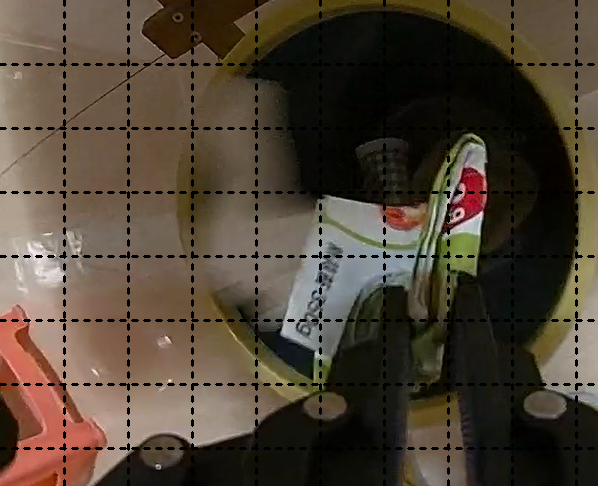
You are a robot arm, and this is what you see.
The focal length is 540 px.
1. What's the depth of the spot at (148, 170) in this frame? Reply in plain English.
The depth of the spot at (148, 170) is 65.1cm.
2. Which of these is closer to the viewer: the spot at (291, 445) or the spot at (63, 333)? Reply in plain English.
Looking at the spot at (291, 445) and the spot at (63, 333), the camera sits closer to the spot at (291, 445).
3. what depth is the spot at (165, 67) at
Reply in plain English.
Looking through the camera, the spot at (165, 67) is about 61.8cm away.
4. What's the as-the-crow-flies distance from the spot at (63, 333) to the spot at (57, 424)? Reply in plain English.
The spot at (57, 424) lies at a distance from the spot at (63, 333) of about 14.5cm.
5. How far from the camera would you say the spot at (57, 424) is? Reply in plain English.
The distance from the camera to the spot at (57, 424) is 74.0cm.
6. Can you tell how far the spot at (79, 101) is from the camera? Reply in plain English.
The distance from the camera to the spot at (79, 101) is 70.0cm.
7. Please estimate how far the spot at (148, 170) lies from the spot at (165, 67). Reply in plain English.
Going straight from the spot at (148, 170) to the spot at (165, 67) covers 12.8cm.
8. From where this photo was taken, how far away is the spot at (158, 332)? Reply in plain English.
The spot at (158, 332) appears at a camera distance of 68.7cm.
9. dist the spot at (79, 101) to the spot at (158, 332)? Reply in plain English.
The spot at (79, 101) and the spot at (158, 332) are 33.4cm apart.
